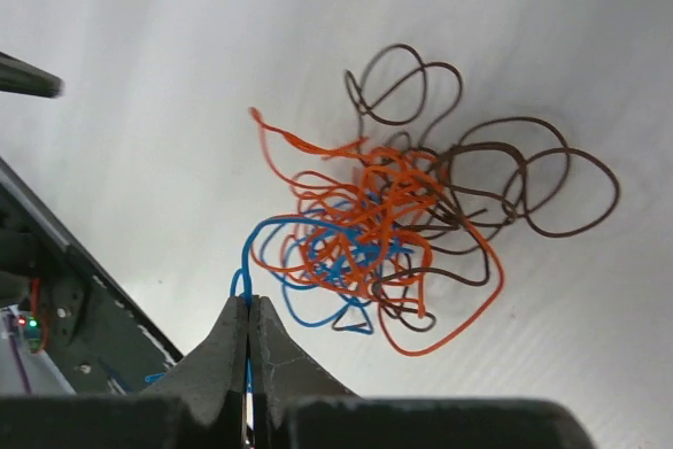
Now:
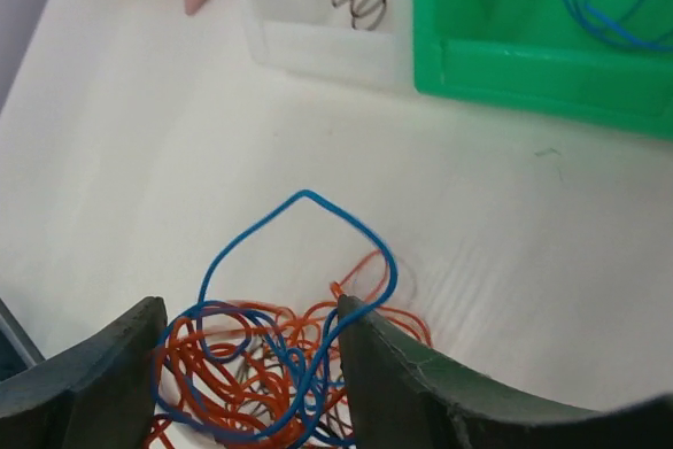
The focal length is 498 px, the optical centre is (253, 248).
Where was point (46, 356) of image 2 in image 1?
[59, 218]
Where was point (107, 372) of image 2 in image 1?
on the gripper
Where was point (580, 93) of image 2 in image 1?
out of view
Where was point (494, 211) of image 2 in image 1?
[546, 32]
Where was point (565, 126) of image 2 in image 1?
out of view
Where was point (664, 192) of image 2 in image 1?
out of view
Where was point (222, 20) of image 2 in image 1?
out of view
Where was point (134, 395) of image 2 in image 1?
on the gripper
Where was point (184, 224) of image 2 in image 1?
[183, 69]
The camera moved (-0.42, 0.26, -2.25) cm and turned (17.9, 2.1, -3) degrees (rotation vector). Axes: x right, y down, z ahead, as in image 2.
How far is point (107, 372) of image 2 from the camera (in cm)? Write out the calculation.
Match in image 1: it moves with the camera, so can't triangulate
Estimated depth: about 9.0 cm
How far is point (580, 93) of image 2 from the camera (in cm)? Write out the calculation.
Match in image 1: out of view, so can't triangulate
Estimated depth: about 20.1 cm
